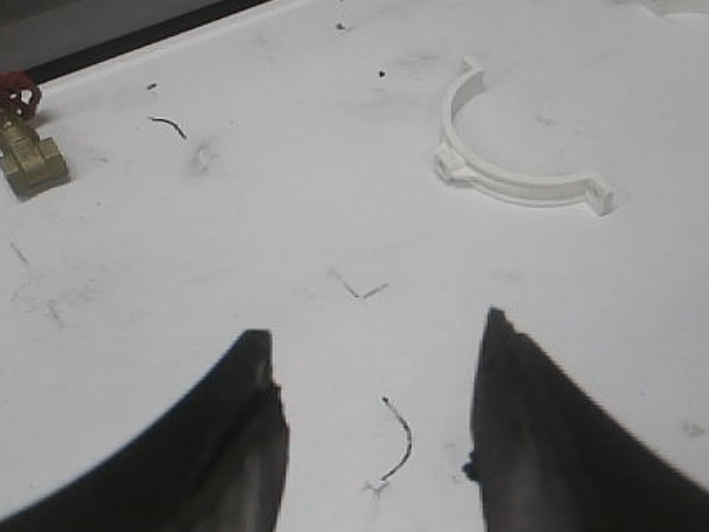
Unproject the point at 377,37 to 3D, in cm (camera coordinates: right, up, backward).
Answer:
(1.7, 17.0, -59.3)

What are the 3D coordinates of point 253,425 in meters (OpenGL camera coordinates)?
(-0.012, -0.020, -0.103)

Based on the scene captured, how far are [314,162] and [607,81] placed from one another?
0.217 metres

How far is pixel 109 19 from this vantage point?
0.566m

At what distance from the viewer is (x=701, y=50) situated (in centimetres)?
57.5

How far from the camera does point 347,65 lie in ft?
1.879

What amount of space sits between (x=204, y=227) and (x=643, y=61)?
333 mm

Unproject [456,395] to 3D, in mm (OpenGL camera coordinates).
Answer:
(51, -64, -409)

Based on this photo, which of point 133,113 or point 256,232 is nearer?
point 256,232

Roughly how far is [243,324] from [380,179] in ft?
0.427

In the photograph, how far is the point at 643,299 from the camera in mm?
440

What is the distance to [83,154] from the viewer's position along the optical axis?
1.706 feet

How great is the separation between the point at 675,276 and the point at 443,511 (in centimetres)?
18.8

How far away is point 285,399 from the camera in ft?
1.346

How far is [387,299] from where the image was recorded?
0.445m

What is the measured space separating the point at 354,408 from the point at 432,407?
0.038 meters

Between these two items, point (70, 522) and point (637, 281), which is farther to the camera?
point (637, 281)

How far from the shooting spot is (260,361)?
112 mm

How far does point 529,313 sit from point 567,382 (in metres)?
0.340

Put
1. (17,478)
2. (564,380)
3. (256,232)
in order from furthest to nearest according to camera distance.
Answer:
(256,232) → (17,478) → (564,380)

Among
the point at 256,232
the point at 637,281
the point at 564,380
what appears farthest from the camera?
the point at 256,232

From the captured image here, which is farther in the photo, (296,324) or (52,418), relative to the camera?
(296,324)

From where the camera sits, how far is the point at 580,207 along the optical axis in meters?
0.483
